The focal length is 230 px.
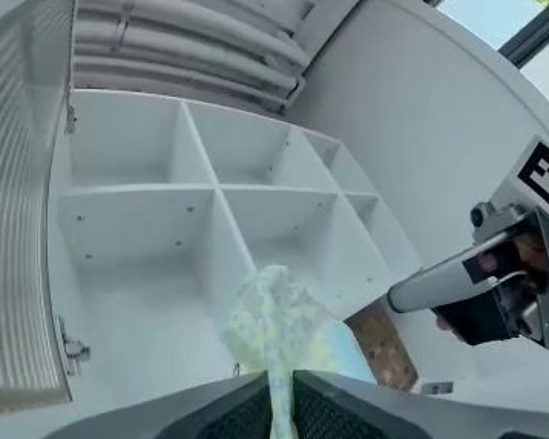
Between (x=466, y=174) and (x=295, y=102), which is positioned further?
(x=295, y=102)

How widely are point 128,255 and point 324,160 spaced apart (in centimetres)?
87.6

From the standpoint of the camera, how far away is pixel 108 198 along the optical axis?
344mm

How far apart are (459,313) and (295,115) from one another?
1734 mm

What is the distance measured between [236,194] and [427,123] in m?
1.056

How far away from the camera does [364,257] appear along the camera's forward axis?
645 mm

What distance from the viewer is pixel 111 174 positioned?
621 mm

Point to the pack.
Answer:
(282, 326)

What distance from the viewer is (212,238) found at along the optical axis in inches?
18.73

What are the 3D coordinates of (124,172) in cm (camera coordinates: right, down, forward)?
(-45.1, -15.4, 65.1)

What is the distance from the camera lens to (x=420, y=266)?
75.9cm

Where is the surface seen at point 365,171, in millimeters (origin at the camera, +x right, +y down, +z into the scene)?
(508, -283, 1261)

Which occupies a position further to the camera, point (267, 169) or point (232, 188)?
point (267, 169)

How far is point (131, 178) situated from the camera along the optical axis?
65.2 cm

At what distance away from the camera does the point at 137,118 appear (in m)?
0.566

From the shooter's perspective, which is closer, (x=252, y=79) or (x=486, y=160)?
(x=486, y=160)

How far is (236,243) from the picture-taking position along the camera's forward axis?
398 millimetres

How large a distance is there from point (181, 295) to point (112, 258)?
182mm
